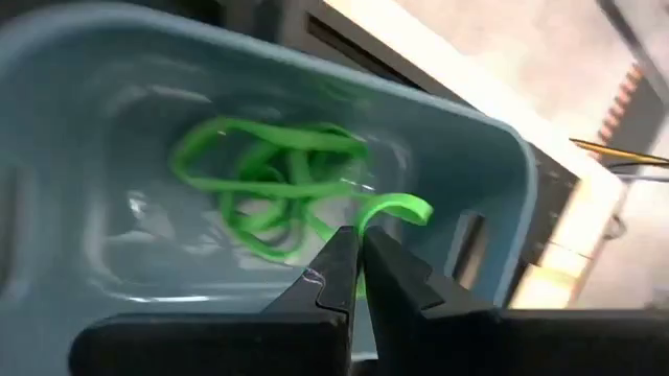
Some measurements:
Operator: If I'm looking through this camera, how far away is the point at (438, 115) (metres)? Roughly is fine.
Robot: Roughly 0.11 m.
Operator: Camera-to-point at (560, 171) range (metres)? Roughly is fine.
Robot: Roughly 0.21 m.
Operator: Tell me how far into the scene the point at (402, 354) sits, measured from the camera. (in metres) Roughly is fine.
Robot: Roughly 0.07 m.
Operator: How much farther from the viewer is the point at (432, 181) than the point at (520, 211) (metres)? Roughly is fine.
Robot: Roughly 0.03 m.
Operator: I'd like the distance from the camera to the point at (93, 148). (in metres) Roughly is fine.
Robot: Roughly 0.11 m.
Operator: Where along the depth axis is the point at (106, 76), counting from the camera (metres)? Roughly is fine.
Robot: Roughly 0.10 m.
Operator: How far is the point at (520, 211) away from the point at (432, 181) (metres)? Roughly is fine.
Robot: Roughly 0.04 m.
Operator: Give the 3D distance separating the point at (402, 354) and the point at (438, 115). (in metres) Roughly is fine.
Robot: Roughly 0.08 m.
